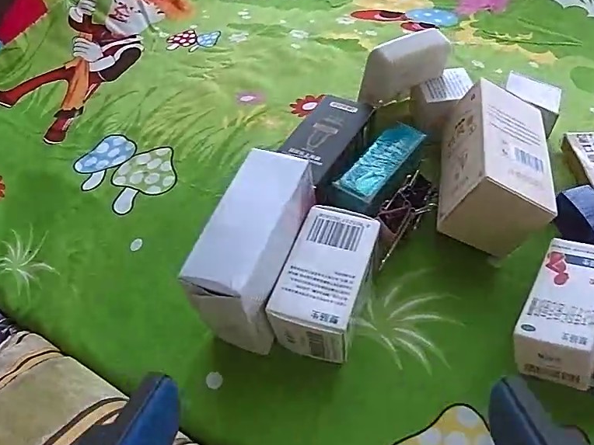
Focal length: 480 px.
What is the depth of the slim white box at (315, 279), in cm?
24.3
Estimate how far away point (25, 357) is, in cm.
22.9
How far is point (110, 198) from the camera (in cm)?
32.4
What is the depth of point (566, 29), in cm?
43.7
